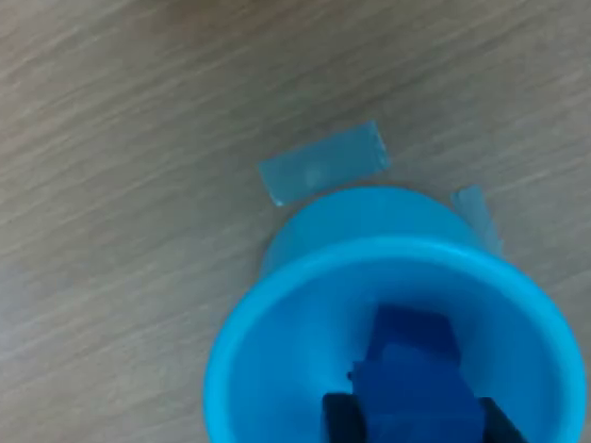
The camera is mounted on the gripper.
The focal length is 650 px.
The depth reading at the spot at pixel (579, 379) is 7 in.
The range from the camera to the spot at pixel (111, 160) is 9 in.
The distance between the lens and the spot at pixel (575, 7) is 8 in.
